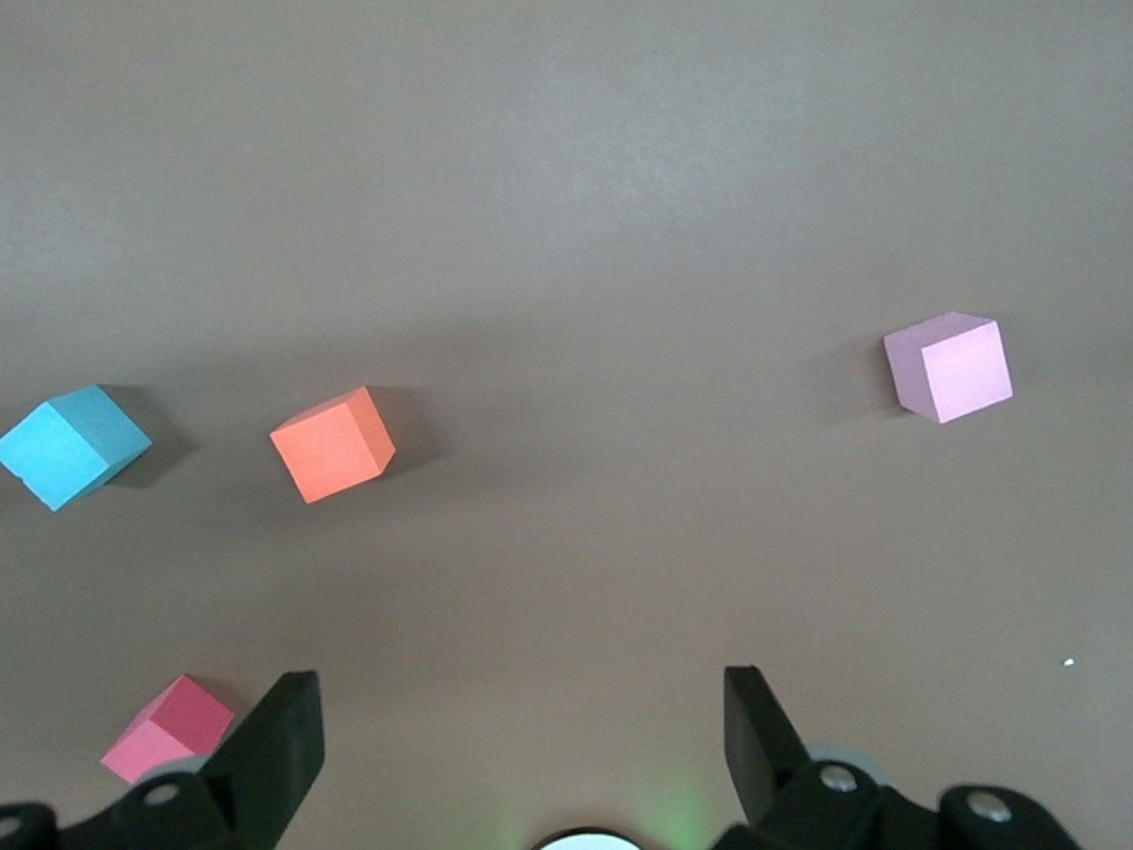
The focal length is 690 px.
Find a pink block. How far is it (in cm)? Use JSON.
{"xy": [946, 362], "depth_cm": 50.0}
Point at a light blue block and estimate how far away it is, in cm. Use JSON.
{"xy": [77, 441], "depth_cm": 48.3}
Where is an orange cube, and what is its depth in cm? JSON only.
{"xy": [337, 447], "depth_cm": 49.6}
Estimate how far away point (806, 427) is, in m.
0.57
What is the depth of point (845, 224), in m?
0.53
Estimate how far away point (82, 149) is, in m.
0.49
